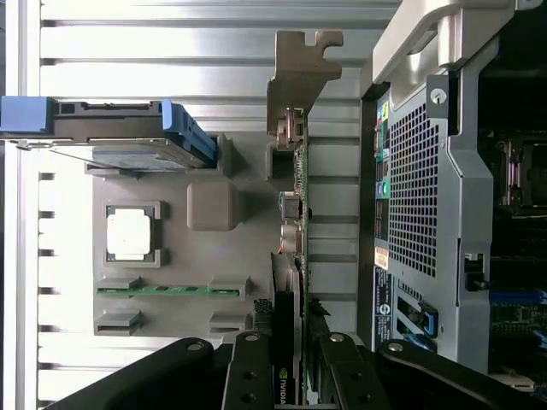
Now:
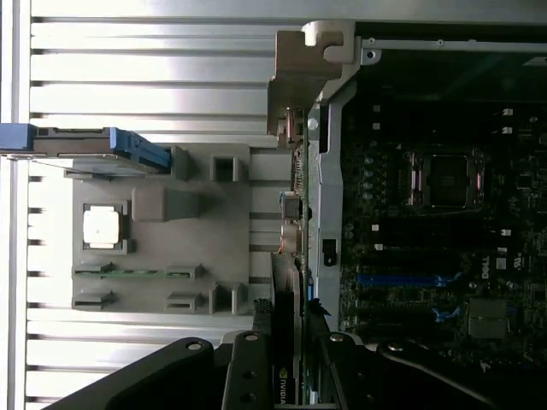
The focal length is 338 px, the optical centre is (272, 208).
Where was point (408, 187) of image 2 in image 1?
[502, 183]
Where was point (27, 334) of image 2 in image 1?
[39, 363]
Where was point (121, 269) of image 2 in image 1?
[153, 285]
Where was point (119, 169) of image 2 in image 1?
[155, 162]
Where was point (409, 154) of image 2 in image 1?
[504, 143]
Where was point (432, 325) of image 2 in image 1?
[535, 351]
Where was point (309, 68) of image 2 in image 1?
moved
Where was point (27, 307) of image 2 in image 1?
[39, 331]
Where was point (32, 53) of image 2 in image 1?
[42, 25]
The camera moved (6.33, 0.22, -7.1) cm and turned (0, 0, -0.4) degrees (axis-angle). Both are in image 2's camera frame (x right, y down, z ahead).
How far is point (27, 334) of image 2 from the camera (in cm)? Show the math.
Match in image 1: (39, 363)
Lens distortion: small
With the camera's turn undone = (39, 363) rotated by (0, 0, 0.4) degrees = (38, 361)
Parallax in y = 361 - 334 = 27 px
Pixels from centre = 361 - 208 = 153 px
Depth = (focal length * move down - pixels from centre * move ahead) / parallax = (338 * 0.22 - 153 * (-7.1)) / 27 = (74.36 - (-1086.3)) / 27 = 1160.66 / 27 = 43.0 cm
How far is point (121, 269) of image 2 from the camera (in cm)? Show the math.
Match in image 1: (153, 285)
Lens distortion: small
With the camera's turn undone = (153, 285) rotated by (0, 0, 0.4) degrees = (152, 284)
Parallax in x = 152 - 121 = 31 px
Pixels from centre = 152 - 272 = -120 px
Depth = (focal length * move right - pixels from centre * move ahead) / parallax = (338 * 6.33 - (-120) * (-7.1)) / 31 = (2139.54 - 852) / 31 = 1287.54 / 31 = 41.5 cm
